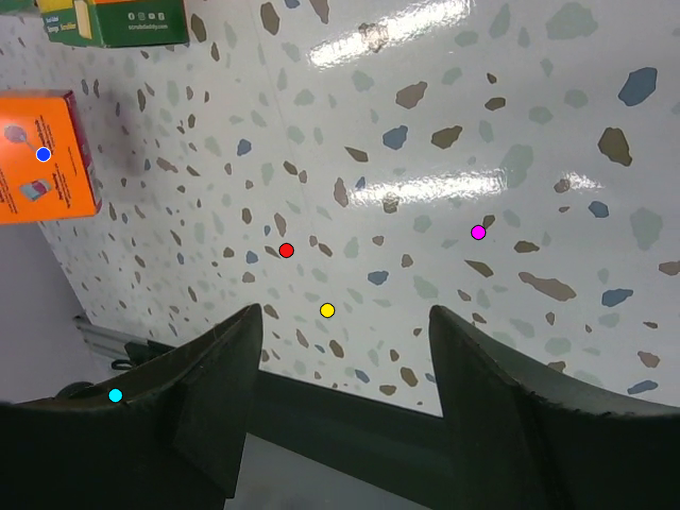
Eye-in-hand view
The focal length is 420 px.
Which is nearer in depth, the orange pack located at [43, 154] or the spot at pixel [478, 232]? The spot at pixel [478, 232]
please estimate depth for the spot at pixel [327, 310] Approx. 35.6 cm
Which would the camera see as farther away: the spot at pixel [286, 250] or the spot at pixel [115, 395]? The spot at pixel [286, 250]
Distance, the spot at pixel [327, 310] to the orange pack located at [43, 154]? Approx. 26.8 cm
